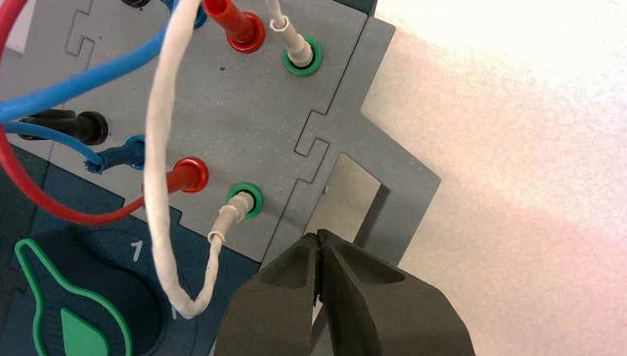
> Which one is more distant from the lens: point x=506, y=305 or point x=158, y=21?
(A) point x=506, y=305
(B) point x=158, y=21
(A) point x=506, y=305
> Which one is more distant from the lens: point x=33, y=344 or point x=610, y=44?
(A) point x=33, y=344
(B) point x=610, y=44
(B) point x=610, y=44
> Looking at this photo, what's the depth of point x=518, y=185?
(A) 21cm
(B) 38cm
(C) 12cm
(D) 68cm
(A) 21cm
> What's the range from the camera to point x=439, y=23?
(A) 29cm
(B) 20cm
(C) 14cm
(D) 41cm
(B) 20cm
